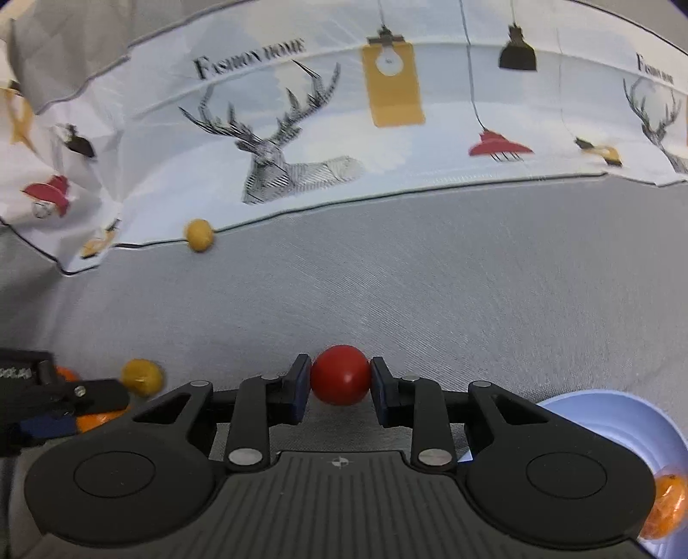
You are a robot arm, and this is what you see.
Of the red round fruit near x=339, y=370 and the point at x=609, y=281, which sits deeper in the scene?
=> The point at x=609, y=281, by depth.
Is it the case that the pale blue plate near x=602, y=417 is closer to the camera than the point at x=171, y=95? Write 1 for yes and 0 for no.
=> 1
From this vantage point, how far off is the point at x=475, y=307 (inches)?
=> It's 7.7 inches away.
Work out how far the point at x=206, y=52 is from the camera's viewpoint. Report lengths in inches.
=> Somewhere near 10.5 inches.
Check whether the distance from the camera to the point at x=496, y=125 is below 5.1 inches. Write 1 for yes and 0 for no.
=> 0
How far from the camera would you say the point at x=294, y=433 is (inches)?
=> About 6.6 inches from the camera.
Estimate, in the real 3D scene, the distance from the pale blue plate near x=602, y=417 to the red round fruit near x=339, y=370. Report lengths in inches.
=> roughly 5.9 inches
Say the depth of the point at x=312, y=191. Report lengths in inches.
=> I'd say 11.3 inches.
